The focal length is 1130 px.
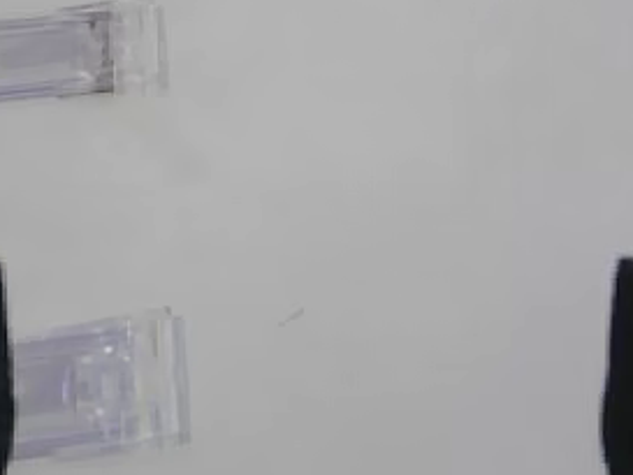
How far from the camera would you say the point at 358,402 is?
0.996ft

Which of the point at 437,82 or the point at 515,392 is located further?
the point at 437,82

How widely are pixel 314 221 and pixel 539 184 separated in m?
0.069

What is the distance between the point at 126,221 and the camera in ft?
1.072

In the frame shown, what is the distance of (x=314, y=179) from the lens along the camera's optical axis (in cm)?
33.7

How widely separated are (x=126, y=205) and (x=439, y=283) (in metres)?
0.093

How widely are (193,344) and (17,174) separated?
0.076m

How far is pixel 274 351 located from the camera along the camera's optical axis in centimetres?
30.9

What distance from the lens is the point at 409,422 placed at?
302 mm

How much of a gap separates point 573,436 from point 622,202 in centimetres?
7.6

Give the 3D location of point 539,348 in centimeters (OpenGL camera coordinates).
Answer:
(6.0, -3.0, -31.4)

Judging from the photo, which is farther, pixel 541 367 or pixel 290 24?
pixel 290 24

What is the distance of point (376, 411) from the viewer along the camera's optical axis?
0.993ft

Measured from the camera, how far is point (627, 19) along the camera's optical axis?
1.232 feet

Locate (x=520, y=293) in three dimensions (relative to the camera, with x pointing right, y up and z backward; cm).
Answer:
(5.7, -1.5, -32.2)

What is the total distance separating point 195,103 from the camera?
0.349m

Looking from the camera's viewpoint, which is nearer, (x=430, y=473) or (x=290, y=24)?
(x=430, y=473)

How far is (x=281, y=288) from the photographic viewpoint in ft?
1.045

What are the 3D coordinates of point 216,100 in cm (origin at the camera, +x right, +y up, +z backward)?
(-3.1, 4.3, -35.0)

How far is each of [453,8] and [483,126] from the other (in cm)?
4.9

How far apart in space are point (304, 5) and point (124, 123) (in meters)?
0.075
